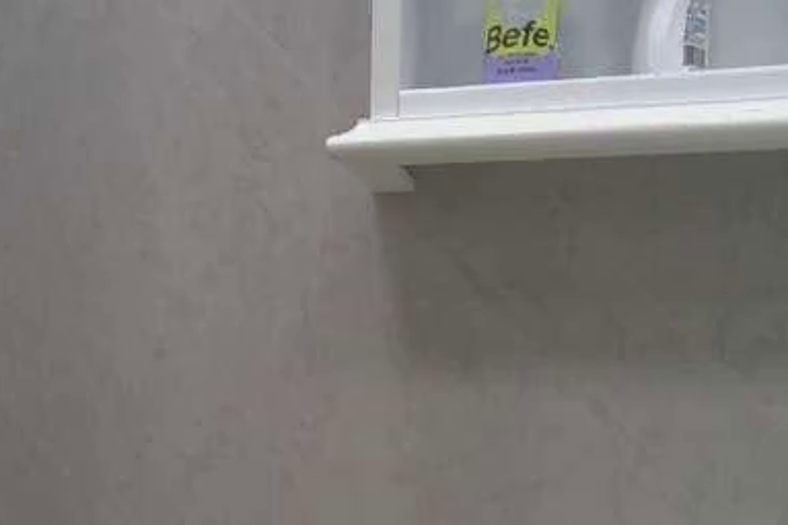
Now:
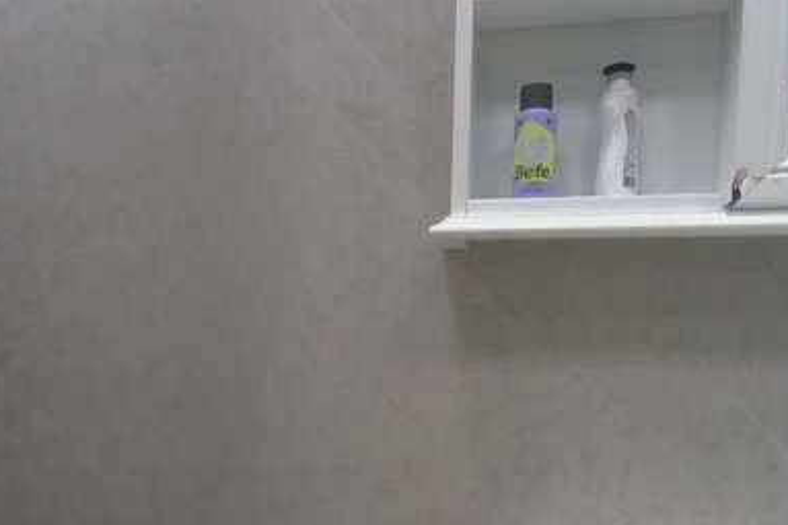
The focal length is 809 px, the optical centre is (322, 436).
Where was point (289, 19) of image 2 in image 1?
out of view
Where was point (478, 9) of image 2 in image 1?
out of view
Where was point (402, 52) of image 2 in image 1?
out of view
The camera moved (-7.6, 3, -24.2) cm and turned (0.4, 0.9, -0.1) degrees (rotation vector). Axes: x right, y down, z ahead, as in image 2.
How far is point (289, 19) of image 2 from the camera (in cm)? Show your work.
In image 1: out of view, so can't triangulate
Depth by eye ≈ 84.8 cm
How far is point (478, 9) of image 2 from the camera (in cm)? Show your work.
In image 1: out of view, so can't triangulate
Depth by eye ≈ 79.7 cm
